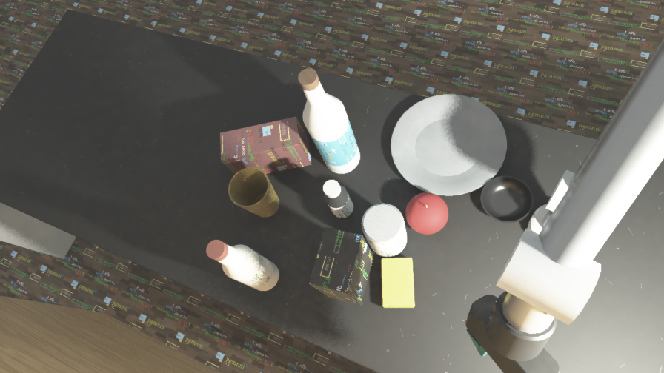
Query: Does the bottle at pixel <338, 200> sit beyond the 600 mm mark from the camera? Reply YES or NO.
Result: YES
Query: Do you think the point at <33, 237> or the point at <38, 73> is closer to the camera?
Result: The point at <38, 73>
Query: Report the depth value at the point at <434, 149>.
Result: 951 mm
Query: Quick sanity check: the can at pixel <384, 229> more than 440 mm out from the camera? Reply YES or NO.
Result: YES
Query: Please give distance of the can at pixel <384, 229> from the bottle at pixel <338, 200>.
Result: 104 mm
